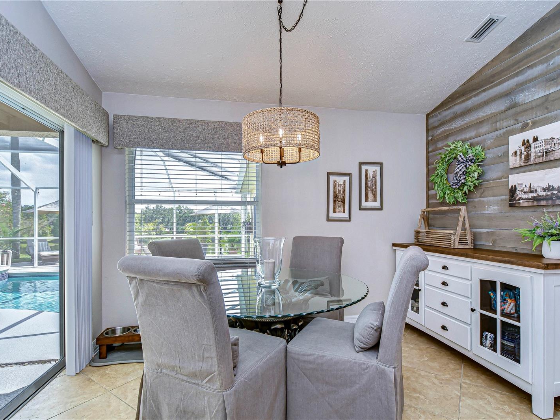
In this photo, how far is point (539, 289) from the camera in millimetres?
1849

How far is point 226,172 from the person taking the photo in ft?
10.4

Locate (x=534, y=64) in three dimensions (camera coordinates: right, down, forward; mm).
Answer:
(2000, -1149, 2361)

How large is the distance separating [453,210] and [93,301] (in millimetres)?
3656

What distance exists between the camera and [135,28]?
7.33ft

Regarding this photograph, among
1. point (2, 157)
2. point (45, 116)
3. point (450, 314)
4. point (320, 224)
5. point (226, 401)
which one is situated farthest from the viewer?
point (320, 224)

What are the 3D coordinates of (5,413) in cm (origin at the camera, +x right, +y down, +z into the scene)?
(-161, 119, 177)

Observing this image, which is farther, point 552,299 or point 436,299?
point 436,299

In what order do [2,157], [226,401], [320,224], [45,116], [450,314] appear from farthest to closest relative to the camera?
[320,224], [450,314], [45,116], [2,157], [226,401]

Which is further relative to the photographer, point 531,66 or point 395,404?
point 531,66

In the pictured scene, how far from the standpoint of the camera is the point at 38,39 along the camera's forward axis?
1848mm

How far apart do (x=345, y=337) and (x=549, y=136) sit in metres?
2.13

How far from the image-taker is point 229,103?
318cm

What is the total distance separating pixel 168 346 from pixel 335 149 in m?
2.67

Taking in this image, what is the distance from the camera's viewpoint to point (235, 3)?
208 centimetres

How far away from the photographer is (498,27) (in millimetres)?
2388

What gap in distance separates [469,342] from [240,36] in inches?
118

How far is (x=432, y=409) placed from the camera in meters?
1.91

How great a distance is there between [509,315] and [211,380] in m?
2.01

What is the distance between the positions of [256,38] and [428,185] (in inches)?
100

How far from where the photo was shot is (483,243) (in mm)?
2794

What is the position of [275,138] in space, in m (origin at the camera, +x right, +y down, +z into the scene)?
(-0.03, -0.43, 1.80)

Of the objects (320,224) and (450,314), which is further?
(320,224)
